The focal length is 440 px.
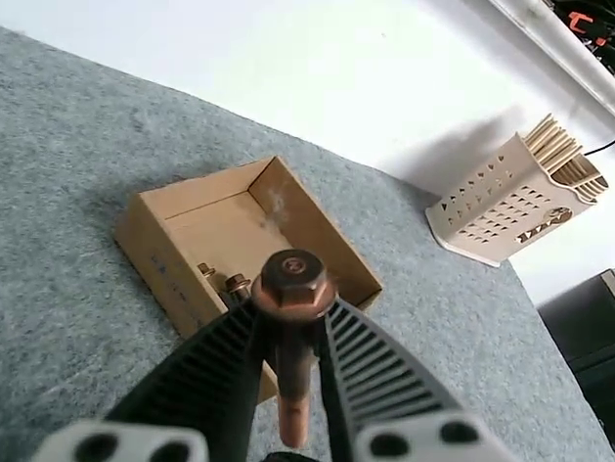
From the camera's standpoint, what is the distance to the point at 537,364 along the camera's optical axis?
1.847 feet

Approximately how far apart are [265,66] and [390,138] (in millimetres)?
206

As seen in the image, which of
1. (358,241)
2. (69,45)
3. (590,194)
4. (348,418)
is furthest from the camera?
(590,194)

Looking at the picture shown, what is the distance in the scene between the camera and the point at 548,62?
21.25 inches

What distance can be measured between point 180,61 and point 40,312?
0.915 ft

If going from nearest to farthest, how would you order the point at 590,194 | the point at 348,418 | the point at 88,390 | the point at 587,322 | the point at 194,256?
1. the point at 348,418
2. the point at 88,390
3. the point at 194,256
4. the point at 590,194
5. the point at 587,322

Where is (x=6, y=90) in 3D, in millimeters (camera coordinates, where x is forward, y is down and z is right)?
(333, -106, -227)

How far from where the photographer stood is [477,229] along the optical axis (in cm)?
58.4

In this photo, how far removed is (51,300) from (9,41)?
0.787 feet

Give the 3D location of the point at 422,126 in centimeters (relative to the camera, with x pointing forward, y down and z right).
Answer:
(58.2, -13.7, 15.2)

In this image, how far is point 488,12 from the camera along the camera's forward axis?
0.47 m

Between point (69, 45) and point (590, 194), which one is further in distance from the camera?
point (590, 194)

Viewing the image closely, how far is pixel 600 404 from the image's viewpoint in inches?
48.40

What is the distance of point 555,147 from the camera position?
0.55 metres

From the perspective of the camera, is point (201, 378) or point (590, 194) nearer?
point (201, 378)

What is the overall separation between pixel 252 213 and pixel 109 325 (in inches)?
6.81

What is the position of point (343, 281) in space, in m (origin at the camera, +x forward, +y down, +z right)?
(0.395, 0.045, 0.032)

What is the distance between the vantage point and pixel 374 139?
1.912 feet

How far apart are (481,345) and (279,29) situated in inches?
16.10

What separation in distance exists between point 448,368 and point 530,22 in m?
0.37

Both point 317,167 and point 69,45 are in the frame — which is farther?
point 317,167

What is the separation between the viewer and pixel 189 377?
0.09 meters

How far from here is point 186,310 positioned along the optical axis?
0.943 ft
